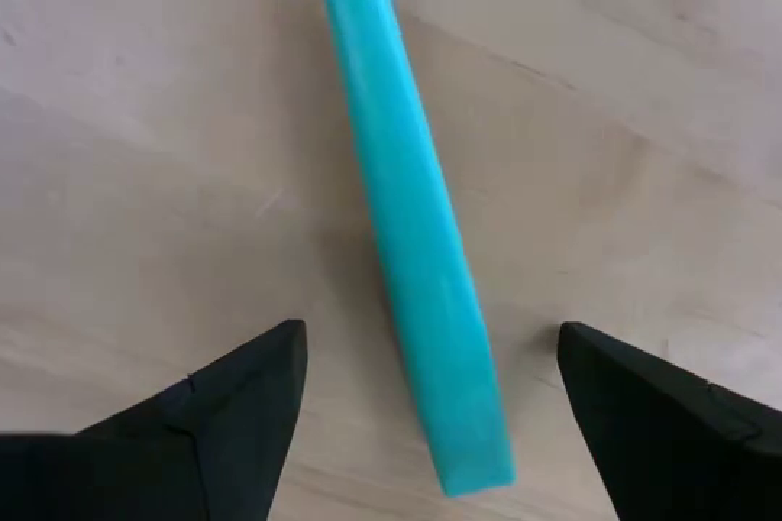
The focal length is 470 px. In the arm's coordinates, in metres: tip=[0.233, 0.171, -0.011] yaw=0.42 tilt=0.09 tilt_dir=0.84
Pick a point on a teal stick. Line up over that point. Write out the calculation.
Teal stick: at (419, 277)
Spot straight below the gripper: (440, 346)
Error right in the image ≈ -0.007 m
Error up in the image ≈ 0.022 m
Image right, in the arm's axes = (cos(yaw), sin(yaw)) = (cos(0.42), sin(0.42)) = (0.913, 0.408)
Image up, in the arm's axes = (-sin(yaw), cos(yaw)) = (-0.408, 0.913)
Move = error right × image right + error up × image up = -0.007 × (0.913, 0.408) + 0.022 × (-0.408, 0.913) = (-0.015, 0.017) m
Goal = tip + move = (0.233, 0.171) + (-0.015, 0.017) = (0.218, 0.188) m
Length of the move = √((-0.015)² + 0.017²) = 0.023 m
Already lined up (within 0.02 m)? 0.023 ≥ 0.02, so no
